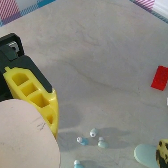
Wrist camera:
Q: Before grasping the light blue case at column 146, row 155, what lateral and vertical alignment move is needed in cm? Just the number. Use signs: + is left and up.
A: [-16.0, -21.5]
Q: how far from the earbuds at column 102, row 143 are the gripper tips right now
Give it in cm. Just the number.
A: 32.4
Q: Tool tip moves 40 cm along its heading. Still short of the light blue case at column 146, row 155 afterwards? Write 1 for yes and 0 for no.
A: 0
